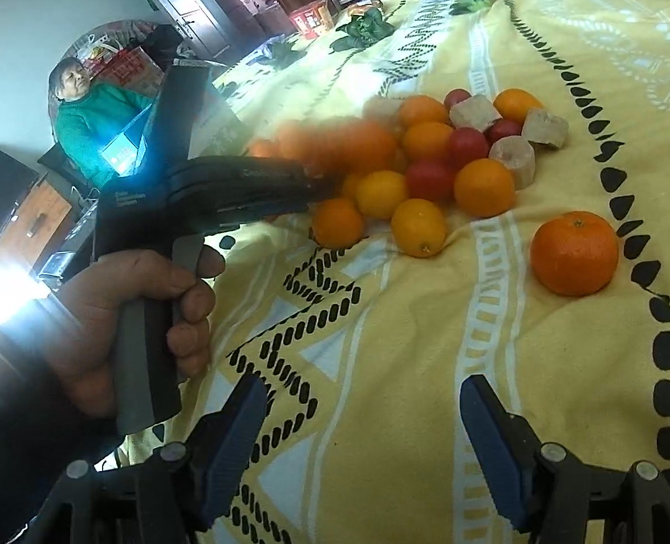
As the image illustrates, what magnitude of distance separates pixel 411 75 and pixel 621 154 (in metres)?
0.284

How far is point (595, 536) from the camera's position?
6.7cm

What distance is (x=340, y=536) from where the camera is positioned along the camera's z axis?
0.350 feet

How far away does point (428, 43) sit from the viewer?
17.87 inches

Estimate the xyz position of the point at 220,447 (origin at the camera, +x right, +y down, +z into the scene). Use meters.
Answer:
(-0.029, 0.042, 0.075)

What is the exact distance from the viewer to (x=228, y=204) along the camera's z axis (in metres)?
0.176

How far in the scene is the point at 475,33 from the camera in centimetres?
39.2

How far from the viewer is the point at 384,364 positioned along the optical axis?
0.152 metres

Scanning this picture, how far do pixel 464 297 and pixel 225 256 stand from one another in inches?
8.54

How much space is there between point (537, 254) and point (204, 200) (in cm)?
16.3

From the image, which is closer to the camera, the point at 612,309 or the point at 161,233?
the point at 612,309

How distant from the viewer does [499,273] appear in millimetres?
166

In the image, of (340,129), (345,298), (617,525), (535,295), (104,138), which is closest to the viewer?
(617,525)

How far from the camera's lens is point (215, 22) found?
2.059 metres

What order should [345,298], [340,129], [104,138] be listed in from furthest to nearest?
[104,138] → [340,129] → [345,298]

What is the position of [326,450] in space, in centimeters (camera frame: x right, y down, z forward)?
(-0.4, 7.5, 13.4)

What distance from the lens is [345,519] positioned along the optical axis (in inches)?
4.33

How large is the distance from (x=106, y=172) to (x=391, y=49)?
4.316 ft

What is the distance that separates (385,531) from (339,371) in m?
0.078

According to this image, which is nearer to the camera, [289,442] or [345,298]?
[289,442]

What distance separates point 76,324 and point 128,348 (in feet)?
0.098

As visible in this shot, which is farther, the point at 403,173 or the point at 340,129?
the point at 340,129

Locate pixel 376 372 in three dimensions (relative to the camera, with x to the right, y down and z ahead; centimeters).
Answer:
(1.8, 4.5, 15.1)
